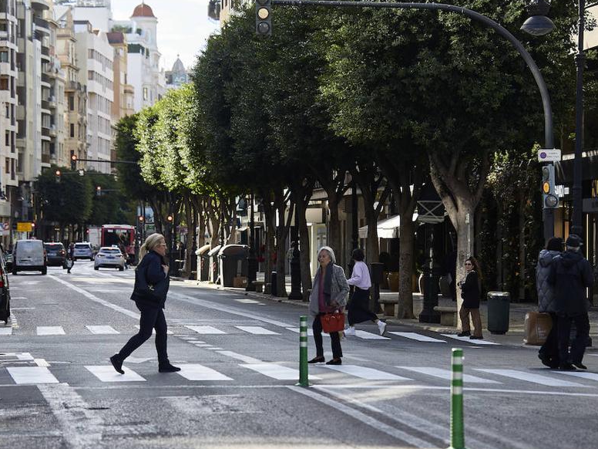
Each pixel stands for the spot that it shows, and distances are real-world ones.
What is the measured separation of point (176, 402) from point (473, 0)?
2001 cm

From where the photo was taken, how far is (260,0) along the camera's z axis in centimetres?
2533

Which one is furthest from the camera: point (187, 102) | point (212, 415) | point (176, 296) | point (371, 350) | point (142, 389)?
point (187, 102)

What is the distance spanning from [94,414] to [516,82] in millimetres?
21389

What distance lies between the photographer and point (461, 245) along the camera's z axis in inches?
1342

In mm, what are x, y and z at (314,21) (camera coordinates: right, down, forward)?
(394, -5067, 38652)

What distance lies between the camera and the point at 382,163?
3966 cm

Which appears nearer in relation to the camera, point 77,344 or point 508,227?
point 77,344

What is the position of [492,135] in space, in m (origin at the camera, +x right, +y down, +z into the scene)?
(4.17, -1.92, 33.37)

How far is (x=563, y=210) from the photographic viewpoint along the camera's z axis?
4437 cm

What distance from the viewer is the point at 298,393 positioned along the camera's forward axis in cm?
1630

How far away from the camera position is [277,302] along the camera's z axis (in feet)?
169

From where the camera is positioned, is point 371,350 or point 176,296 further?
point 176,296

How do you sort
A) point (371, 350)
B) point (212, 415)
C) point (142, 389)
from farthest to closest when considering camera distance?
point (371, 350), point (142, 389), point (212, 415)

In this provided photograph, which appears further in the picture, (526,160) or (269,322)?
(526,160)

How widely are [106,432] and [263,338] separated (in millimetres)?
16116

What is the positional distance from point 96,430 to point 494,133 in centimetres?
2204

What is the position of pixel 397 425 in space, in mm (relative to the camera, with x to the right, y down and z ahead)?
(836, 1709, 13088)

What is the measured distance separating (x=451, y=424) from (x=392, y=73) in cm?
2295

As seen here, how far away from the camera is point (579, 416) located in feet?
46.5

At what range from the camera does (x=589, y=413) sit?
14524mm

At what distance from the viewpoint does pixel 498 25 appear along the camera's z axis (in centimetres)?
2740

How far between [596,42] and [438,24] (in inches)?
243
